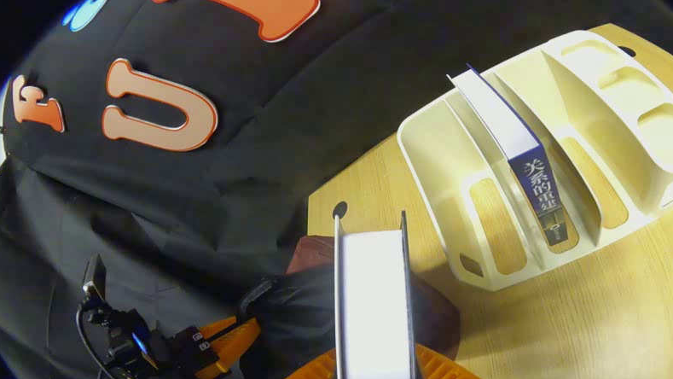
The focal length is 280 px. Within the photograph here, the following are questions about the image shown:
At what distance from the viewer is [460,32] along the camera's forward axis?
38.8 cm

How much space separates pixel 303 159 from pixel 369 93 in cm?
25.2

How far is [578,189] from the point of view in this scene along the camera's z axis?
0.271m

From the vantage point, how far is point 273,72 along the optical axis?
1.512 feet

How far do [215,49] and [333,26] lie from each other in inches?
8.02

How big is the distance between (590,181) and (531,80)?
18.0 centimetres

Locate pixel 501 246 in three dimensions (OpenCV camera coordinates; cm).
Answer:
(24.6, 8.8, 34.9)

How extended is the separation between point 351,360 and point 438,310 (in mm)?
277

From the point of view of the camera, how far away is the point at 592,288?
206 millimetres

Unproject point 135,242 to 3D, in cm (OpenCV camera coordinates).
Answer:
(-60.9, 14.4, 64.5)

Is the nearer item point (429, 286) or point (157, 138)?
point (429, 286)

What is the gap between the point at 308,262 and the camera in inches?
20.80

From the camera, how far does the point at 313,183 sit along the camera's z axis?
77.0 centimetres

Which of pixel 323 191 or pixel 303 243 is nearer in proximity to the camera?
pixel 303 243

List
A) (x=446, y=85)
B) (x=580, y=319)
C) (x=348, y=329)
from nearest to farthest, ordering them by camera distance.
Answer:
(x=348, y=329) < (x=580, y=319) < (x=446, y=85)

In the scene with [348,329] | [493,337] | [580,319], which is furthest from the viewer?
[493,337]

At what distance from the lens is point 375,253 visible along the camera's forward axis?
0.135 m

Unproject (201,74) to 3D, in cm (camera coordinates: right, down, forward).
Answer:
(-25.5, -25.4, 42.9)

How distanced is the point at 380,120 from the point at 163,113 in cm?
48.5

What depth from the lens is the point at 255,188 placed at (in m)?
0.712

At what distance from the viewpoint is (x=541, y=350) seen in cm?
22.6

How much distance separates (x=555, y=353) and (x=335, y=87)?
2.039 ft

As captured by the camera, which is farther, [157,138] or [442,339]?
[157,138]
